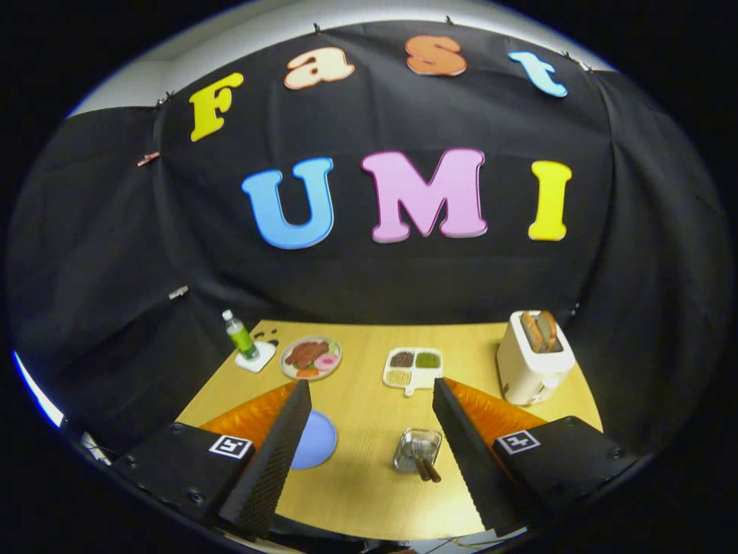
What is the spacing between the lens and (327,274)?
868mm

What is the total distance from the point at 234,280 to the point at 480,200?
990 mm

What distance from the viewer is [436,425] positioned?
45.6 cm

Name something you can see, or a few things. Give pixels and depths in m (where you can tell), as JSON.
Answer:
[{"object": "white coaster", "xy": [260, 361], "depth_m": 0.735}, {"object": "wooden worktop", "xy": [367, 492]}]

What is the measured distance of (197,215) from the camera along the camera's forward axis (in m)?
0.846

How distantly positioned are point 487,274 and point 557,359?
0.436 m

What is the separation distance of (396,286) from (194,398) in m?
0.808

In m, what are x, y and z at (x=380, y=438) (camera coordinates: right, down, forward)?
(0.025, 0.402, 0.440)

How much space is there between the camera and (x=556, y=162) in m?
0.543

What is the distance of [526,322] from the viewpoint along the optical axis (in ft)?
1.645

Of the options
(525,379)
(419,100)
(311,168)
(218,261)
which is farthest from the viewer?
(218,261)

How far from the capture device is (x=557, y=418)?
0.368 m

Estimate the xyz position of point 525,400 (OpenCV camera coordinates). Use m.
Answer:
(0.345, 0.307, 0.411)

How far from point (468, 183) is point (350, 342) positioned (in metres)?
0.680

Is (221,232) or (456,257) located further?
(221,232)

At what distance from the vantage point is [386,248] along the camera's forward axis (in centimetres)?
78.7

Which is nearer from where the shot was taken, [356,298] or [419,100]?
[419,100]

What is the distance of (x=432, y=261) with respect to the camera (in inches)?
30.71
